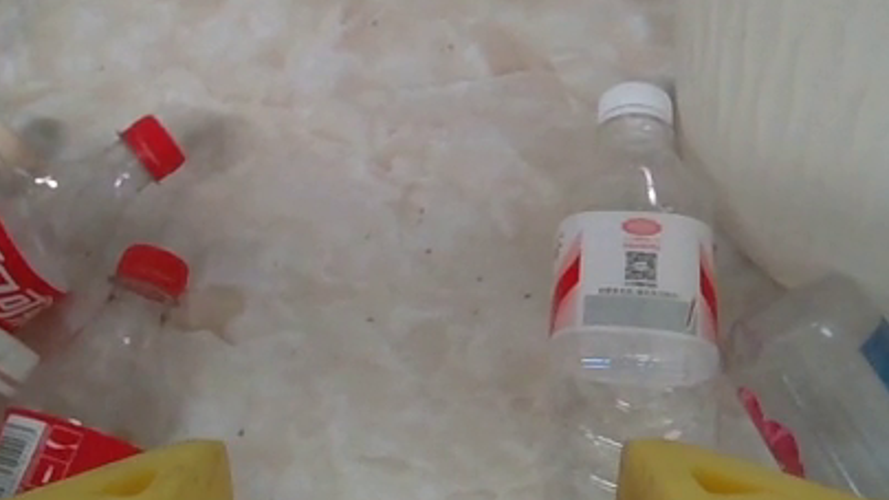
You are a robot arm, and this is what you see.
Is the bottle at column 634, row 360 closer to the image's right edge than to its left edge? Format: JSON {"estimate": "yes"}
Compared with the left side of the image, does the right side show more or less of the red cap at column 146, row 135? Format: JSON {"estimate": "less"}
Counting pixel rows from the top of the image, which of the red cap at column 146, row 135 or the bottle at column 634, row 360 has the higher row index? Format: JSON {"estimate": "the bottle"}
Would the bottle at column 634, row 360 have a bigger row number than the red cap at column 146, row 135 in an image array where row 0 is the top? Format: JSON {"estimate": "yes"}
Would the centre of the photo get closer to the red cap at column 146, row 135 if the red cap at column 146, row 135 were nudged slightly rightward? Format: JSON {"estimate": "yes"}
